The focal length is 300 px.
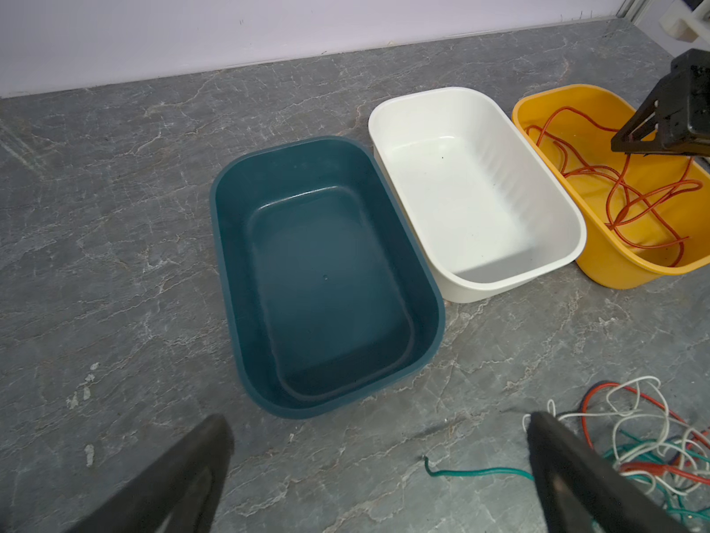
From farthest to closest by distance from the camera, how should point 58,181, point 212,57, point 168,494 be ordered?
1. point 212,57
2. point 58,181
3. point 168,494

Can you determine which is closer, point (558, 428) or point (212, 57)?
point (558, 428)

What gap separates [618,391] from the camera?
27.0 cm

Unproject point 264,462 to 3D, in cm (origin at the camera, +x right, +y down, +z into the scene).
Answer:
(-7.3, 15.0, 25.2)

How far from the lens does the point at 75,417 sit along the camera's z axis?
27.1cm

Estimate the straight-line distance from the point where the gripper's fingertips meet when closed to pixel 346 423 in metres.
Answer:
0.186

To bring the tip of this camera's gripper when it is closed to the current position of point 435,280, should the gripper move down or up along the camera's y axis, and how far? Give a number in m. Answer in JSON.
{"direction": "up", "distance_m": 0.037}

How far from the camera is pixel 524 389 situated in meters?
0.272

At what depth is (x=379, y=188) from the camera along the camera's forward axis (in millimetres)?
303

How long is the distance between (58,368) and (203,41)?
1.504 ft

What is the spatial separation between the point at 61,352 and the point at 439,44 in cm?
65.5

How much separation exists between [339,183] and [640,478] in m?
0.383

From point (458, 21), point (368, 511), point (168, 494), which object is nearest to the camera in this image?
point (168, 494)

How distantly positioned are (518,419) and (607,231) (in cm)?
18.5

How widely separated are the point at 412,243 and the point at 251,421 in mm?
201

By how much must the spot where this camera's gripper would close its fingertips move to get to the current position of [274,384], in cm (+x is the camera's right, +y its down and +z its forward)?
(-7.4, 4.6, 17.2)

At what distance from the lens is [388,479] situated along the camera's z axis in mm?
245

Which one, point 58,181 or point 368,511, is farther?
point 58,181

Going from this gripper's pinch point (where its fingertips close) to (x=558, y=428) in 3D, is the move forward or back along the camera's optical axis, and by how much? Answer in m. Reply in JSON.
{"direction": "back", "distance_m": 0.018}

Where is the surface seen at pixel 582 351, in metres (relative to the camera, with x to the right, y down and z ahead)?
(0.228, 0.079, 0.286)

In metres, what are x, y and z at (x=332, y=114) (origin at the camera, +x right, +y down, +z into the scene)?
(-0.031, -0.208, 0.440)

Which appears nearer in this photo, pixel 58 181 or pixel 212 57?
pixel 58 181

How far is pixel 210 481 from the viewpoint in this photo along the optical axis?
0.090 metres

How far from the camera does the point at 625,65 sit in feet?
1.646

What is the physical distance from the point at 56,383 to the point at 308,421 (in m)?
0.226

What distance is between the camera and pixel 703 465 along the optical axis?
0.795 feet

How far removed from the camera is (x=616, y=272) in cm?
28.3
